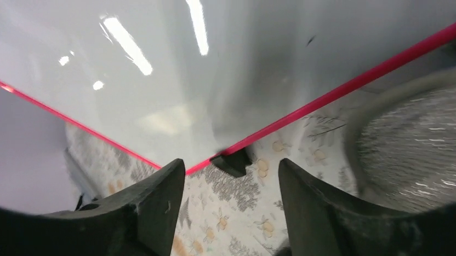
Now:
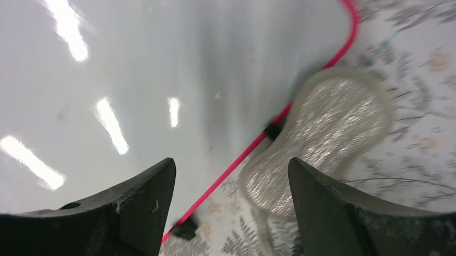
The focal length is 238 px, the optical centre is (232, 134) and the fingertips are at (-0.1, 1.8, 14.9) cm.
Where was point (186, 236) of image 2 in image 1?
[232, 172]
